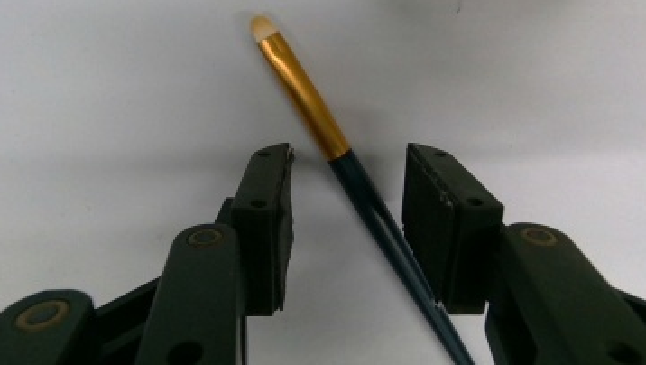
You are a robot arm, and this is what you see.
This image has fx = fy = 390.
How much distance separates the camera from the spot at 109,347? I'd say 6.1 cm.
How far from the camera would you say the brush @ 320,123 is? About 10.3 cm.
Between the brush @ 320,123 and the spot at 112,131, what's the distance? Straight line: 5.3 cm.
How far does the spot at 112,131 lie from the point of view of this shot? Depth: 10.0 cm.
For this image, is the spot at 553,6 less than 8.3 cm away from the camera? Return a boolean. false
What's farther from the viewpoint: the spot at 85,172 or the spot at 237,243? Farther: the spot at 85,172
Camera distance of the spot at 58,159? It's about 10.0 cm away.
